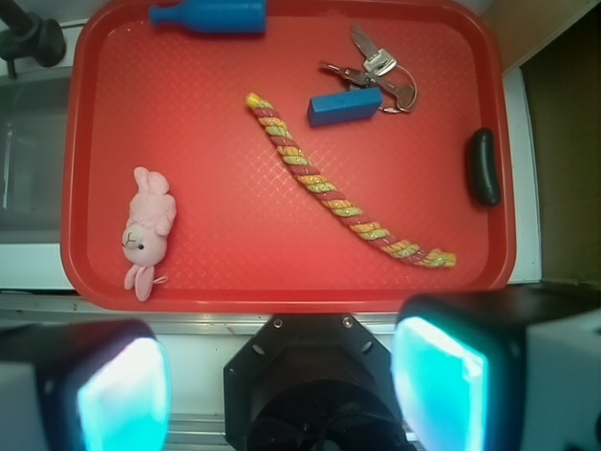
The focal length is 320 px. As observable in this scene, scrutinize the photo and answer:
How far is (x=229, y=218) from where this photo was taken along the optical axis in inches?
11.44

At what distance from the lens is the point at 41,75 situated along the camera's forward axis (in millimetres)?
292

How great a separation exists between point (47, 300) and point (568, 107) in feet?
1.784

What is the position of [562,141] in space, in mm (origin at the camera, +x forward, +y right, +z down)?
(309, 266, -85)

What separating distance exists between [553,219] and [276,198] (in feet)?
0.939

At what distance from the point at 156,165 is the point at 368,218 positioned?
0.672 feet

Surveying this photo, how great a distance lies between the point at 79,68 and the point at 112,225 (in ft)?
0.513

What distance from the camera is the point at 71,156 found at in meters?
0.266

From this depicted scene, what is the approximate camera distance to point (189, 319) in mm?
282

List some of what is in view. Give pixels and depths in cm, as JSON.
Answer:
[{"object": "bunny", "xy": [145, 231], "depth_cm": 24.7}]

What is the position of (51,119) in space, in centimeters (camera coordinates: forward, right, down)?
(29.1, -25.2, -10.8)

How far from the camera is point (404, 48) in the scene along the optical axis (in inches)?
12.63

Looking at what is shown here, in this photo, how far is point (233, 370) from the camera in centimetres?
25.7

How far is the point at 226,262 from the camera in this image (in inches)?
11.32

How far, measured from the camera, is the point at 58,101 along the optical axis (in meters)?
0.293
